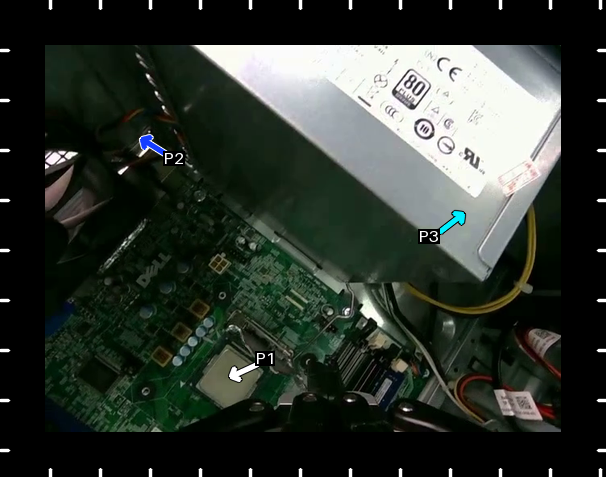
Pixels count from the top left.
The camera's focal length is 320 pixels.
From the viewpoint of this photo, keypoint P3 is 9.4 cm away.
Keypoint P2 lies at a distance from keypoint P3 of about 17.8 cm.
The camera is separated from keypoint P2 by 18.7 cm.
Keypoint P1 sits 20.6 cm from the camera.
